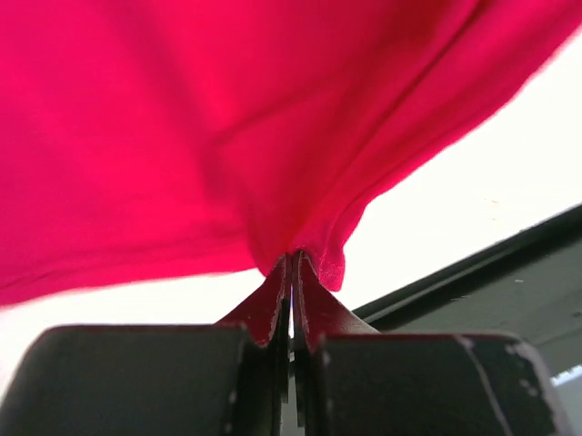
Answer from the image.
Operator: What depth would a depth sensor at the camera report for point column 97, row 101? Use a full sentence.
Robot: From where the picture was taken, point column 97, row 101 is about 164 mm away.
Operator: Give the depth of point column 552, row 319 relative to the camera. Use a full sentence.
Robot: In this image, the depth of point column 552, row 319 is roughly 260 mm.
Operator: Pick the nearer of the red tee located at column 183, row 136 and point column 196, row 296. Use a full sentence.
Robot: Weighing the red tee located at column 183, row 136 against point column 196, row 296 for camera distance, the nearer is the red tee located at column 183, row 136.
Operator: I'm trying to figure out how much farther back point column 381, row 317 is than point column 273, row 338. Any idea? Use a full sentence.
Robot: In this image, point column 381, row 317 is behind point column 273, row 338 by roughly 172 mm.
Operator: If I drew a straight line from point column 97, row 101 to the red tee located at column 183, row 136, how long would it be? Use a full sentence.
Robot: The red tee located at column 183, row 136 lies at a distance from point column 97, row 101 of about 41 mm.
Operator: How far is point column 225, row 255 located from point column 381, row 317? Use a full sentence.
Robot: In the real scene, point column 225, row 255 and point column 381, row 317 are separated by 114 mm, point to point.
